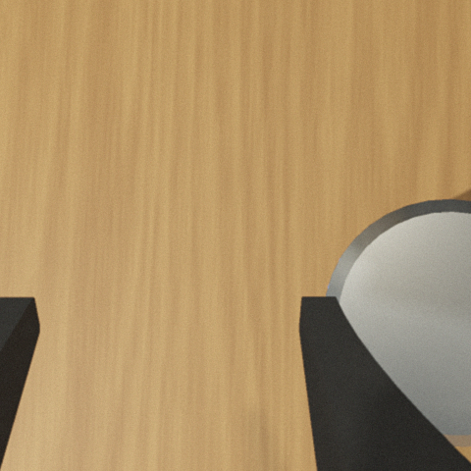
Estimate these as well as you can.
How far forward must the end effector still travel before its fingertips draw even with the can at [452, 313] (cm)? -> about 2.7 centimeters
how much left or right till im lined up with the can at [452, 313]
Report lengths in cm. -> right by 7.1 centimeters
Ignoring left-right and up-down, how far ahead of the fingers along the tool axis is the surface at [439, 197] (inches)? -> about 5.8 inches
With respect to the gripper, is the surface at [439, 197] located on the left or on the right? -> right
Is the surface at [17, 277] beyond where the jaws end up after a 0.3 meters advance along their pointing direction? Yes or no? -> no
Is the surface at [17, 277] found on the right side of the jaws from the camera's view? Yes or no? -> no
